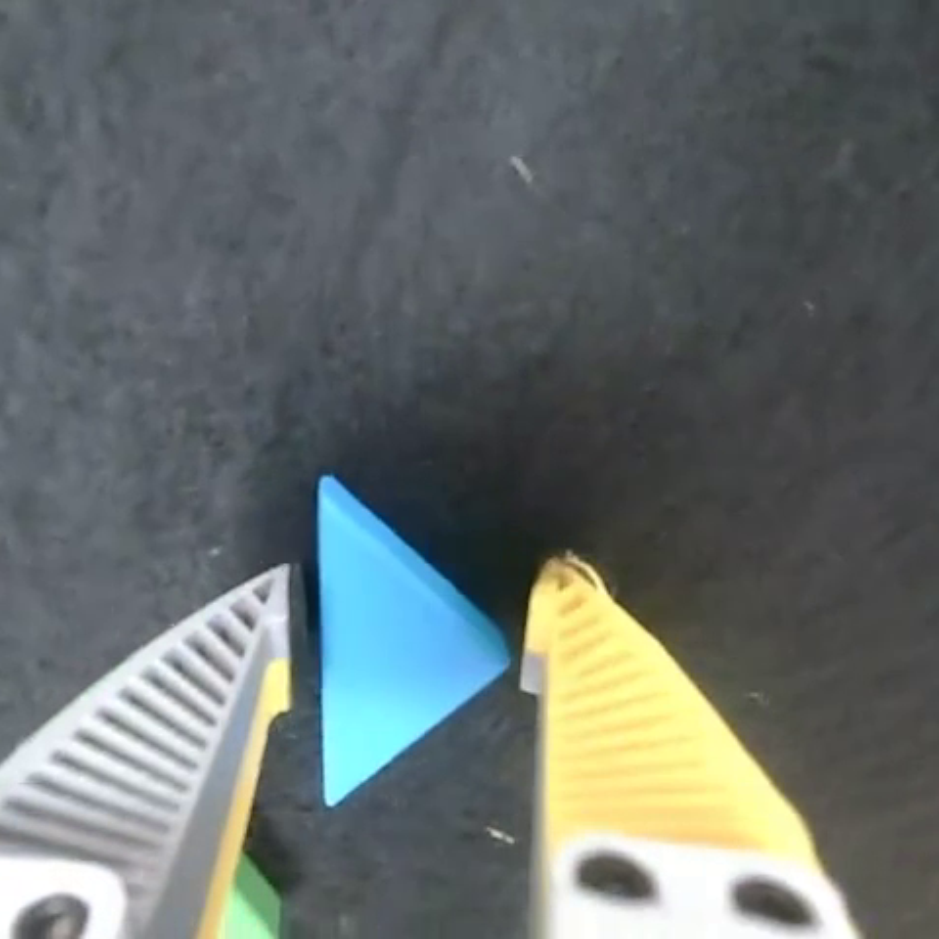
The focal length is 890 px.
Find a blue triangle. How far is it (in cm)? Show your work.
Pixel: (411, 650)
Opposite edges: (322, 641), (502, 637)
Span in the image = √((502 - 322)² + (641 - 637)²) = 180 px
Actual span ≈ 2.2 cm
Distance from the camera = focal length · actual span / span in the image = 890 · 2.2 / 180 = 10.9 cm
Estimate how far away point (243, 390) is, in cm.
10.1
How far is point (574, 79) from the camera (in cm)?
8.9
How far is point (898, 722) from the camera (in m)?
0.126
